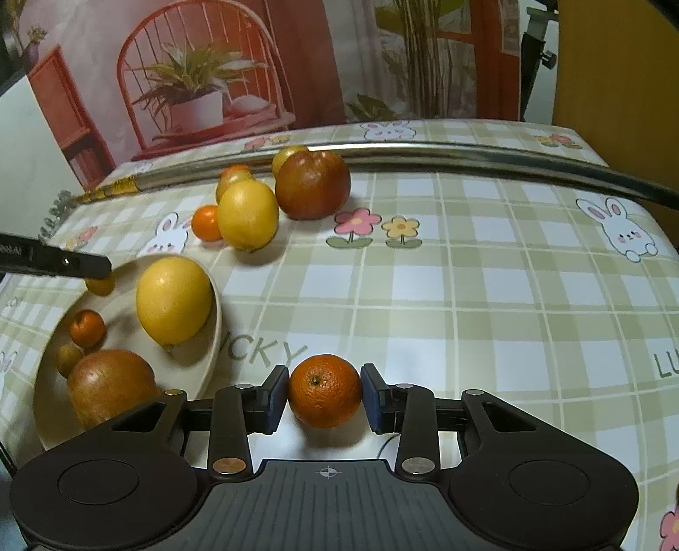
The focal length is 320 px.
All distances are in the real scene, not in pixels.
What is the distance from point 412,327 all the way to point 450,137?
317mm

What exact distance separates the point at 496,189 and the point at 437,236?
0.11 meters

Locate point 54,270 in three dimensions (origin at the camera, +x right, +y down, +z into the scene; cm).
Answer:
(-21.3, -0.8, 17.1)

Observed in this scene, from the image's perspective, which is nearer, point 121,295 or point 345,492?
point 345,492

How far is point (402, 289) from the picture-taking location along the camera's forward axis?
0.758ft

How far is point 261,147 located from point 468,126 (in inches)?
12.58

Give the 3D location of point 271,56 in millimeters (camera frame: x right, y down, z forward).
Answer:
(-141, -479, 566)

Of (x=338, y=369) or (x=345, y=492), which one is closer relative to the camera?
(x=345, y=492)

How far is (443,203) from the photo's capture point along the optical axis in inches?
11.54

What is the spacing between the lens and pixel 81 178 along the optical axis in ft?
2.52

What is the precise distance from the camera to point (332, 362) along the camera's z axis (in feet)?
0.43

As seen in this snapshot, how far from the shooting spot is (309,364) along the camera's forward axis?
13.1 centimetres

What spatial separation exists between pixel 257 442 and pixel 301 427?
2.9 cm

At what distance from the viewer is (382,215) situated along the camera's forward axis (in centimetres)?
29.4

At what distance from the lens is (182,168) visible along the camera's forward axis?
1.350ft

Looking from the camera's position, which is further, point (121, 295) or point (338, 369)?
point (121, 295)

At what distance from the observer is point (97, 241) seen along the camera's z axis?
375 mm

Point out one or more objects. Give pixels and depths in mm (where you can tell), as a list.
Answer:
- brownish apple-like fruit (108, 382): 136 mm
- orange mandarin (324, 397): 120 mm
- bowl (210, 339)
